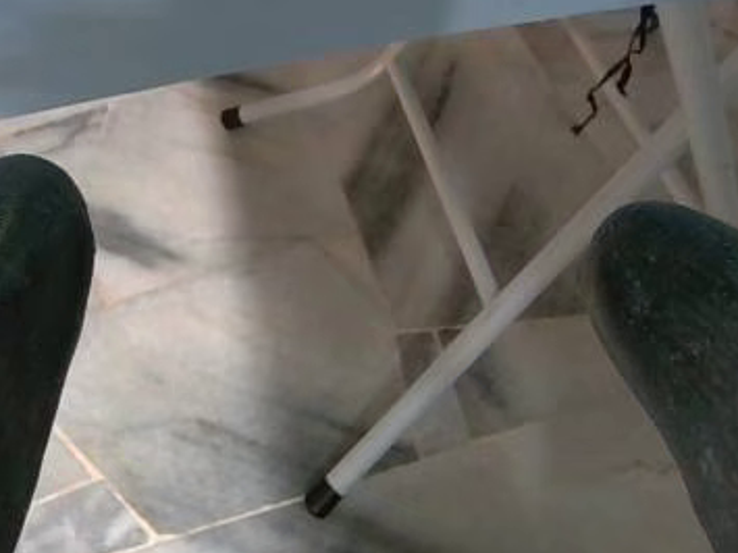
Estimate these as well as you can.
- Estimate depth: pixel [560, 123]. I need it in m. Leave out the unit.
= 0.998
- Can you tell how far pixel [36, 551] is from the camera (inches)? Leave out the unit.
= 29.4
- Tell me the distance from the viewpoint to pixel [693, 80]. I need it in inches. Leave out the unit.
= 18.7
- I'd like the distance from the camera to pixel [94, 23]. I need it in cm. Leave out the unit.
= 11.9
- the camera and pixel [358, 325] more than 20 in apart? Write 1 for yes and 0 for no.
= 1
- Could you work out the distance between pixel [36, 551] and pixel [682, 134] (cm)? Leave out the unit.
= 63.8
